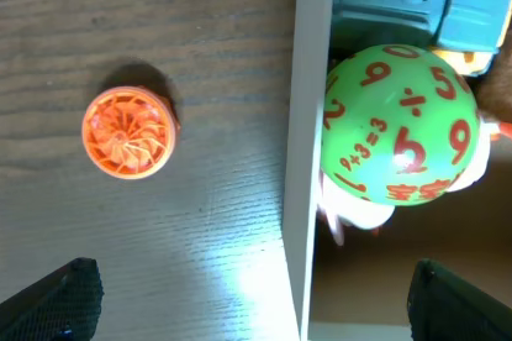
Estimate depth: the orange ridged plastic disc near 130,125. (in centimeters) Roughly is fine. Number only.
22
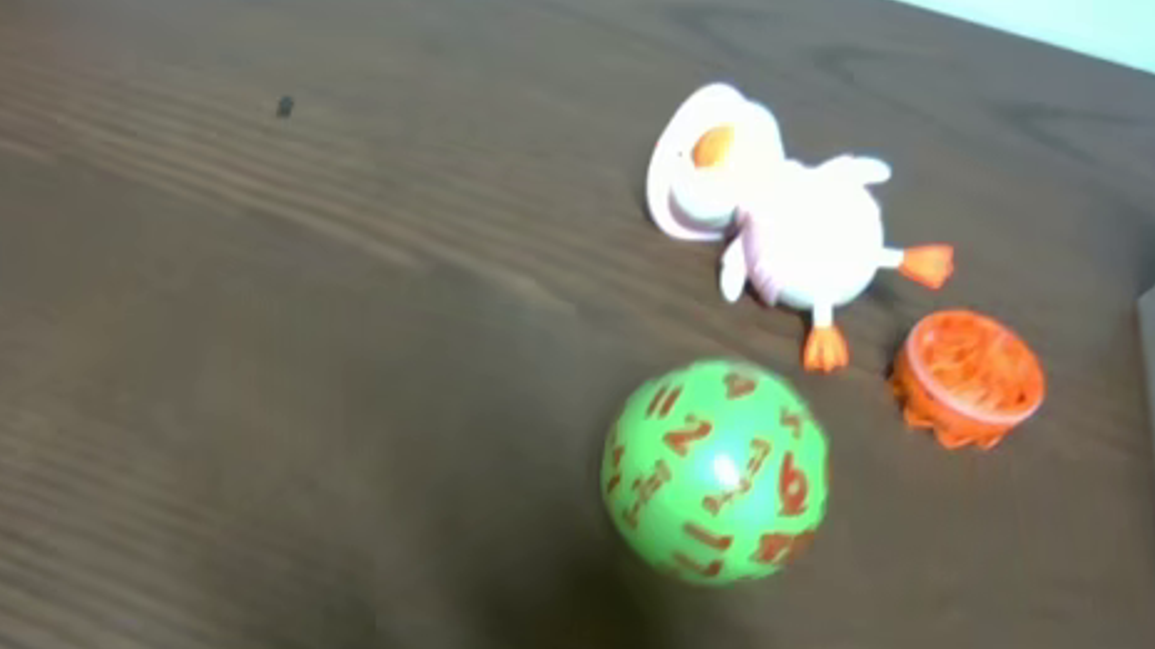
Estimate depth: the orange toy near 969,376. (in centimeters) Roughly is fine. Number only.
30
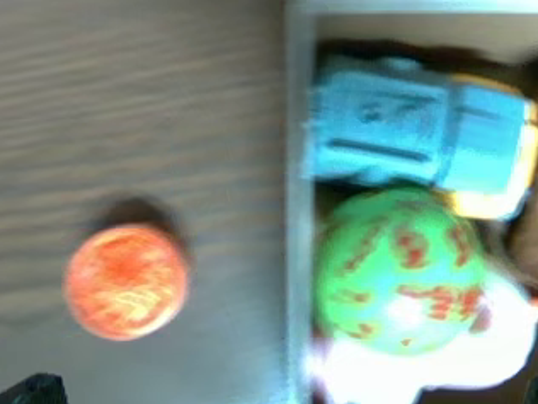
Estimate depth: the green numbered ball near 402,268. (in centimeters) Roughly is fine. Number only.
19
